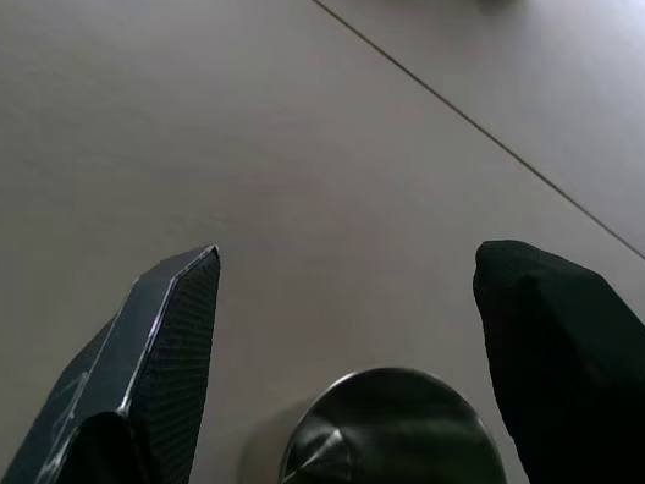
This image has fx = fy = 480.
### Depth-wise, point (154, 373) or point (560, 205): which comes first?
Point (154, 373).

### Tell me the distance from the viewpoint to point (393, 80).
26.9 cm.

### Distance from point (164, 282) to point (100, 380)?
2.0 cm.

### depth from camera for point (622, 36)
38.4 cm.

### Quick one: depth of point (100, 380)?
6.0 cm.

